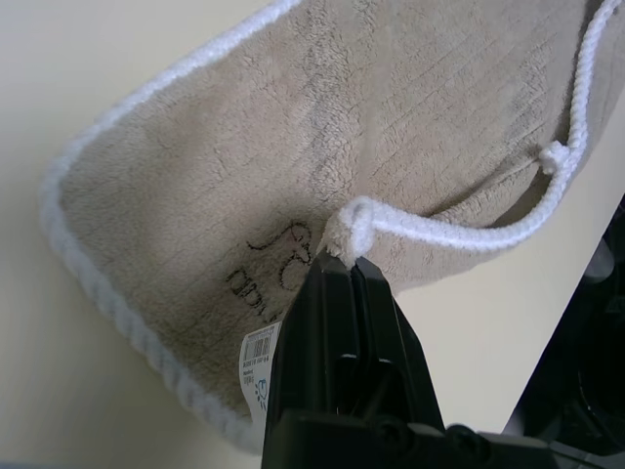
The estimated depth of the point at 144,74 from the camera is 6.2 inches.
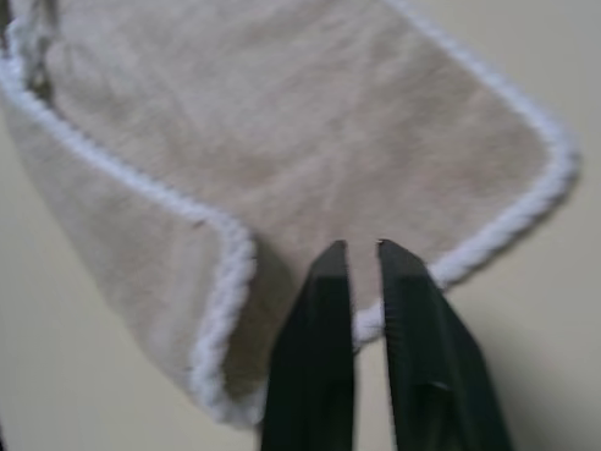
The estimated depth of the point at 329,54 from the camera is 8.6 inches.
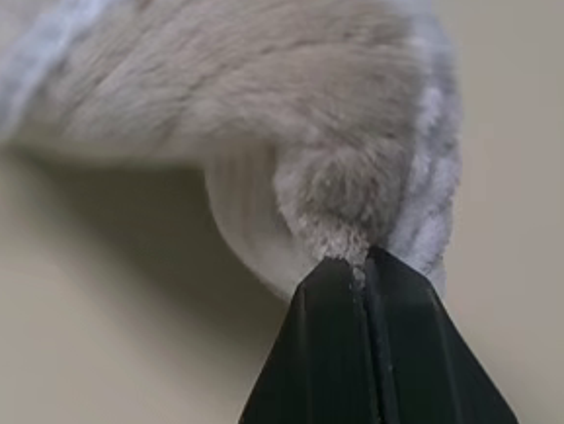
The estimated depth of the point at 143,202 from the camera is 10.5 inches.
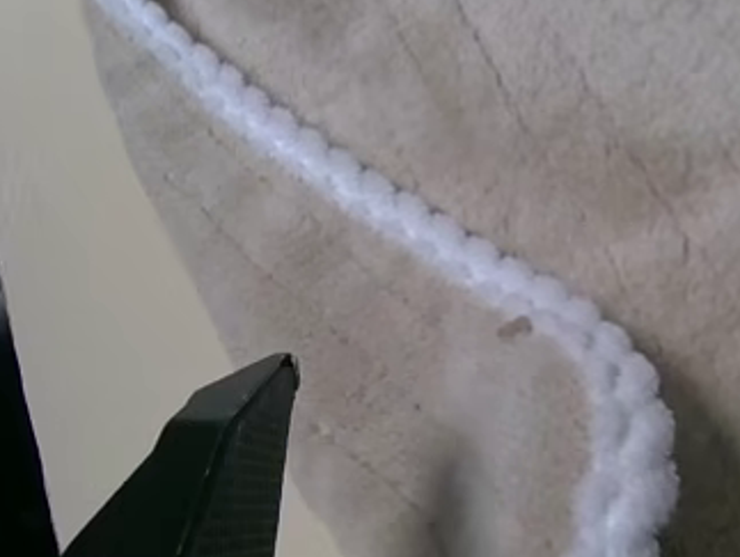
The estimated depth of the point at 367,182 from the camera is 6.4 inches.
